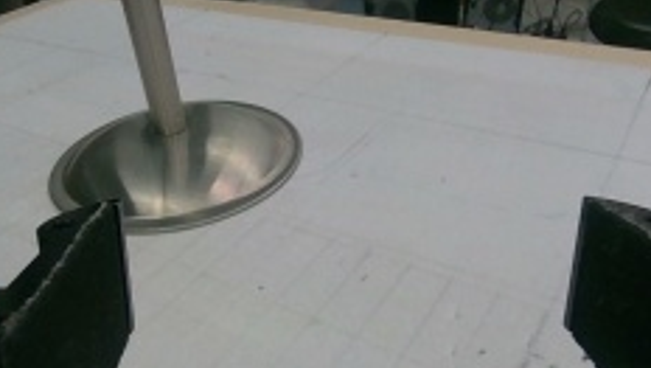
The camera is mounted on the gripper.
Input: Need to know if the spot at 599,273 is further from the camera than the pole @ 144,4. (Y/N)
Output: N
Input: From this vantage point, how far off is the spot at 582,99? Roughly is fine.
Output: It's about 40 cm away.
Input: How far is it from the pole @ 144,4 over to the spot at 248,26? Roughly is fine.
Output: About 26 cm, straight-line.
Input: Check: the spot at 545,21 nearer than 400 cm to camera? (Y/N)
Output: Y
